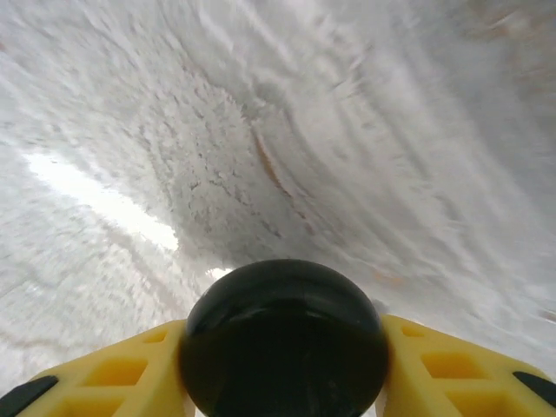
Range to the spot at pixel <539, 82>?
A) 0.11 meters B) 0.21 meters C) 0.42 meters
A)
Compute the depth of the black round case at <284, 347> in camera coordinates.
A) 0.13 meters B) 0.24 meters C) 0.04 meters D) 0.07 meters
D)
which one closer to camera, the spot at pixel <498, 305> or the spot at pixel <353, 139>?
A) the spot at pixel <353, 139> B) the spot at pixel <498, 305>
A)
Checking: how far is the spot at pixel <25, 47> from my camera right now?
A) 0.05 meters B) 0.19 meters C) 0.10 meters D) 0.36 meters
C)
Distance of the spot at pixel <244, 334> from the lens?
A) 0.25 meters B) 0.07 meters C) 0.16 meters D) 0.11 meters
B)
